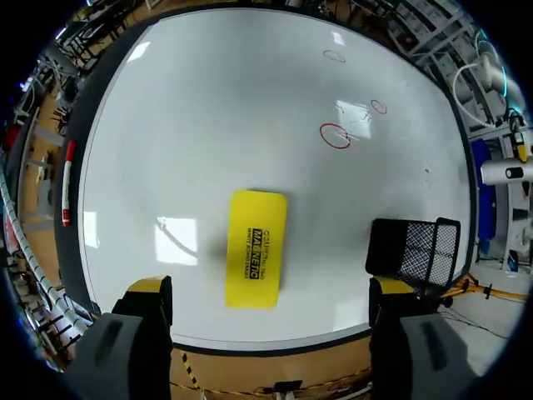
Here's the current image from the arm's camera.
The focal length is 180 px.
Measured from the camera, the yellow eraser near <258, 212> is 15 cm away.
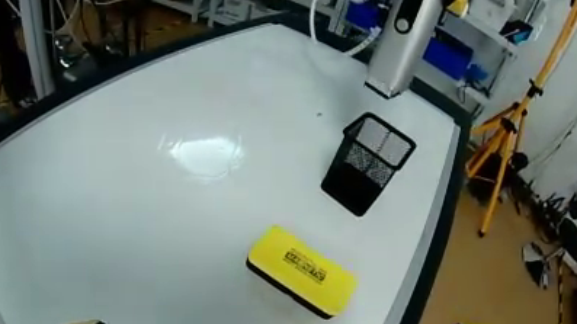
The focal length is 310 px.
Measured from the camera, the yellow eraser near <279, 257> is 30 cm away.
